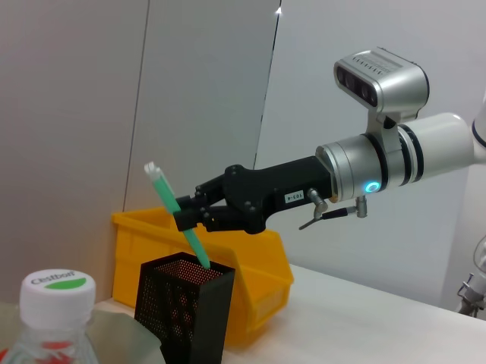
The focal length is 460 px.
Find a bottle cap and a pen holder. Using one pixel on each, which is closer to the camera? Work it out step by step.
Bottle cap: pixel (56, 296), depth ~ 20.1 cm
Pen holder: pixel (183, 297), depth ~ 43.7 cm
Comparison: 20.1 < 43.7
Closer to the camera: bottle cap
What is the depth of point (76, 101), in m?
0.513
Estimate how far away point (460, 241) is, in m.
2.495
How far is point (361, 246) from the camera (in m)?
0.913
